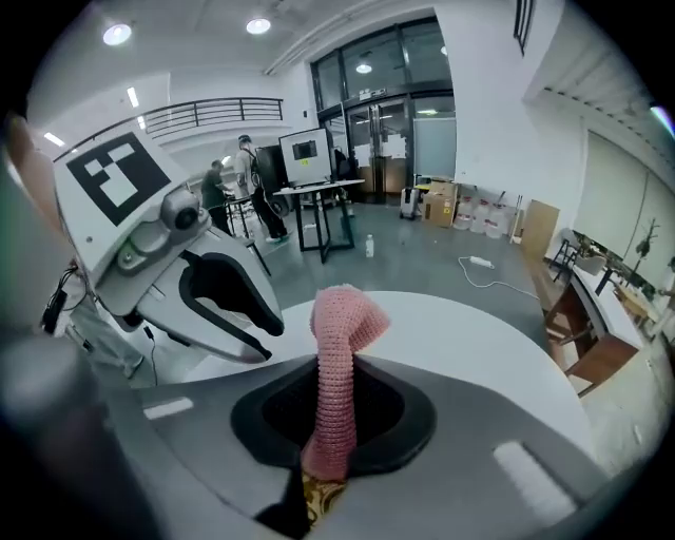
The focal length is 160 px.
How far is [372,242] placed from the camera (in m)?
1.67

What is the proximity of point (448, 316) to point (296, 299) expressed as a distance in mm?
1261

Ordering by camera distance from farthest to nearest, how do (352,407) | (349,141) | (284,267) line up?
(349,141) → (284,267) → (352,407)

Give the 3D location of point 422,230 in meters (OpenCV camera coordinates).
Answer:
(1.332, -0.697, 2.271)

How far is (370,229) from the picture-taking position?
245.2cm

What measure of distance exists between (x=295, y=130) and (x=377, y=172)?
2951 mm

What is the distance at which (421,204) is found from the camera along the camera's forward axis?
2643mm

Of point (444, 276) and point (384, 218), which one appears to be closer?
point (444, 276)

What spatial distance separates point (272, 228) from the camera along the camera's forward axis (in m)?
2.35

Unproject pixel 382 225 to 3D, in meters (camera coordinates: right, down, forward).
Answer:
(0.759, -0.838, 2.558)

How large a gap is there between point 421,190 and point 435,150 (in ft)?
3.22

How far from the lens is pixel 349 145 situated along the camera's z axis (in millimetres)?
3471

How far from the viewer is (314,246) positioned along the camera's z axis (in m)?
2.08

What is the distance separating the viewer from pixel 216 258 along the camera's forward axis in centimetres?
11.6

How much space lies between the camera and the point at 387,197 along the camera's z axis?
365.7cm

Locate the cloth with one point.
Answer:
[339, 359]

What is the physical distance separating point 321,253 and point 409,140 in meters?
3.28

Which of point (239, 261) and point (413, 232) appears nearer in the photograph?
point (239, 261)
